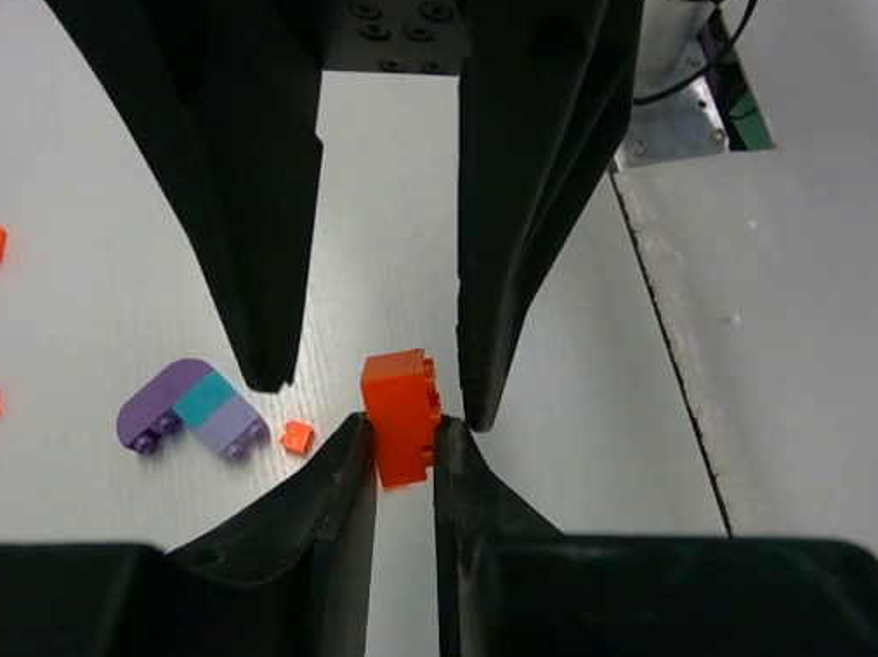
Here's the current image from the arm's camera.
Judging by the image, how wide do you think the small orange lego near (399, 382) is (cm)? Tell me briefly.

Approximately 1.4cm.

Find the depth of the small orange lego near (399, 382). (Unit: cm) Tell me briefly.

The depth is 13.4cm.

What is the Euclidean distance between the teal brick near (207, 396) and the small orange lego near (399, 382) (cm)? Tell me briefly.

They're about 26.9cm apart.

I want to know how far the teal brick is from the camera. (Unit: cm) Tell me briefly.

Close to 37.5cm.

If you measured the small orange lego near (399, 382) with a tape, what would you get along its longest side (cm)? Tell me briefly.

I make the small orange lego near (399, 382) about 2.7cm.

